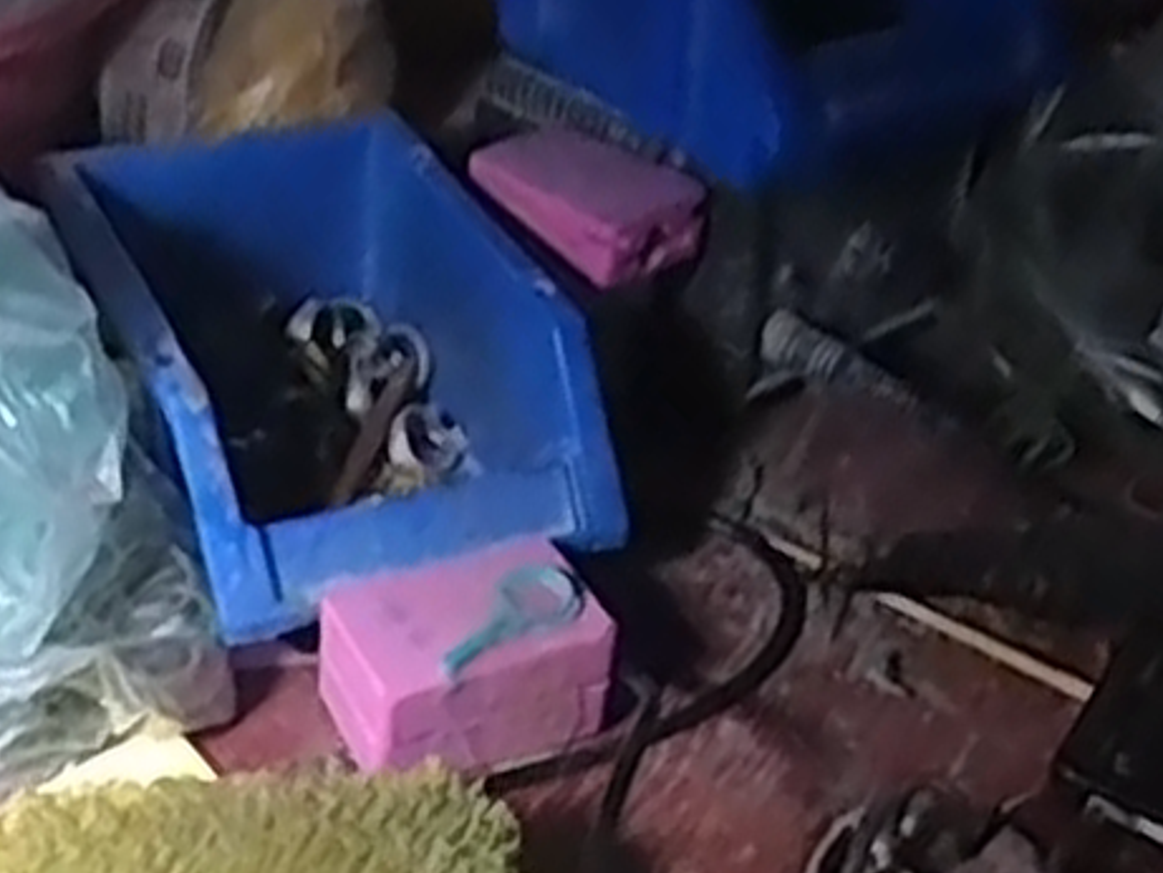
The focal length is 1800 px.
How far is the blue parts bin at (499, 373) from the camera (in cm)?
56.2
